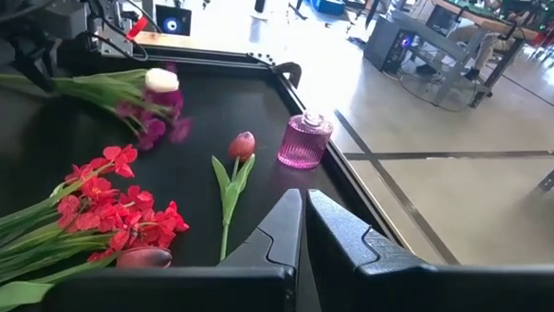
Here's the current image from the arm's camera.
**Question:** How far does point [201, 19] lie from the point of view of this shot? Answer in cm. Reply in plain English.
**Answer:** The depth of point [201, 19] is 321cm.

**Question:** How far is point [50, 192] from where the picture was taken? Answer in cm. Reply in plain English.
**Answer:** The image puts point [50, 192] at a depth of 33cm.

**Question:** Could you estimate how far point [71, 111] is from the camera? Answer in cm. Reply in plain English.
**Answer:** From the viewpoint of this photo, point [71, 111] is 44cm away.

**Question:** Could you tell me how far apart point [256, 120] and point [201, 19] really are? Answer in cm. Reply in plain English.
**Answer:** A string stretched from point [256, 120] to point [201, 19] would measure 310cm.

